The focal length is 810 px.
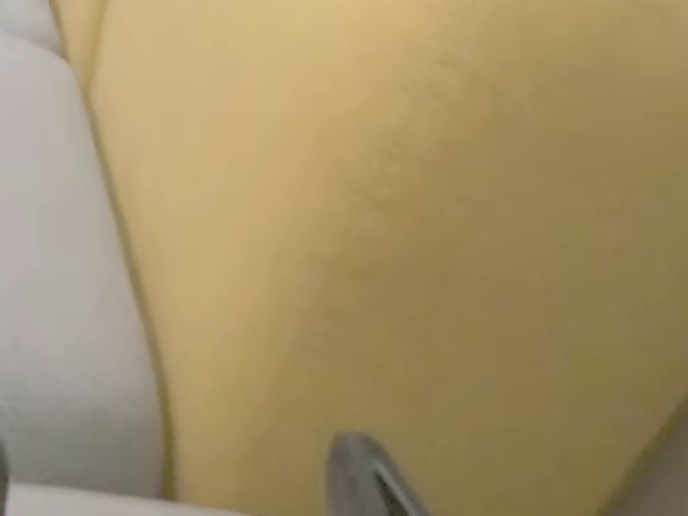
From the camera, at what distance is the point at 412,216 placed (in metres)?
0.453

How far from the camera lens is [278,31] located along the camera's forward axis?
0.576 m

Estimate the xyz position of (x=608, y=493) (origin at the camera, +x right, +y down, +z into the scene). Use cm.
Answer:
(18.3, 16.6, 59.5)

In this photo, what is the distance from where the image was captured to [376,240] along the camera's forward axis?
1.500ft

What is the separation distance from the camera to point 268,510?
1.681 feet

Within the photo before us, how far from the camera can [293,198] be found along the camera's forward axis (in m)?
0.490

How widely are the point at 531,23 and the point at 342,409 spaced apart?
0.225 meters

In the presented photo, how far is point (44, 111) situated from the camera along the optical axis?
98.0cm

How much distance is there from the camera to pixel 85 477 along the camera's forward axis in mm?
492

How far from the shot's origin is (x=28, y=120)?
3.037 feet

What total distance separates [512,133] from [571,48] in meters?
0.047

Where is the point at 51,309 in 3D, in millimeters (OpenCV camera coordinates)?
(-210, 34, 561)

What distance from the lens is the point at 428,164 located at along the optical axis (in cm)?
44.7

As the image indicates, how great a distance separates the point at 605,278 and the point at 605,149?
0.249 feet

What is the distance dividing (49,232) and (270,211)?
0.258 metres

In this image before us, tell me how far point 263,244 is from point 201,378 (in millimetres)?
108

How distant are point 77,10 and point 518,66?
1.320m

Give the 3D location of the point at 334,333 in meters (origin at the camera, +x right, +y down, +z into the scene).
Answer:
(-0.006, 0.044, 0.475)
